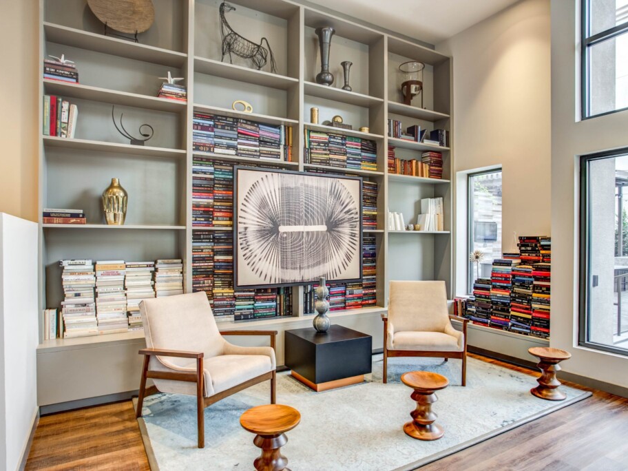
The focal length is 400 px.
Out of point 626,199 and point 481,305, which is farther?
point 481,305

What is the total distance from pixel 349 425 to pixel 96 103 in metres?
3.23

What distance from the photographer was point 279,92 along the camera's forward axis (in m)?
4.27

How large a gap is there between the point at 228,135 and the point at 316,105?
121cm

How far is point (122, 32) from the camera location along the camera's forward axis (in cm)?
346

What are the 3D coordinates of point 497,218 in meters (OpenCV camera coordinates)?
(2.15, -0.20, 4.68)

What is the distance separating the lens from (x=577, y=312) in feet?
11.5

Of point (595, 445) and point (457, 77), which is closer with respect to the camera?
point (595, 445)

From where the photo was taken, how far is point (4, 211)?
3155 mm

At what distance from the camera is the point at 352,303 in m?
4.52

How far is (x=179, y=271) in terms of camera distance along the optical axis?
3565mm

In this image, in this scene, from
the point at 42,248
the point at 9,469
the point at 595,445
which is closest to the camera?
the point at 9,469

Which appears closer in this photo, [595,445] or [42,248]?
[595,445]

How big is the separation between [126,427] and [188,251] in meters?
1.39

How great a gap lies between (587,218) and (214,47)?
378 centimetres

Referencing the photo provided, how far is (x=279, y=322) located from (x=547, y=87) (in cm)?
354

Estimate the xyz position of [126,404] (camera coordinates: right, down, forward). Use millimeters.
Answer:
(-1442, 1301, 3157)

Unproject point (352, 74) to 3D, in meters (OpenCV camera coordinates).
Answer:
(0.45, -1.89, 4.75)

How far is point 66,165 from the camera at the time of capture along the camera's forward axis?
333 centimetres

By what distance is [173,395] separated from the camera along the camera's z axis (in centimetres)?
328

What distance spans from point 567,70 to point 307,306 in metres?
3.28

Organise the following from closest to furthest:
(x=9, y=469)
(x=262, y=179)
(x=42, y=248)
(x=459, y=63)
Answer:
(x=9, y=469), (x=42, y=248), (x=262, y=179), (x=459, y=63)

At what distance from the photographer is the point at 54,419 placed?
2902 mm
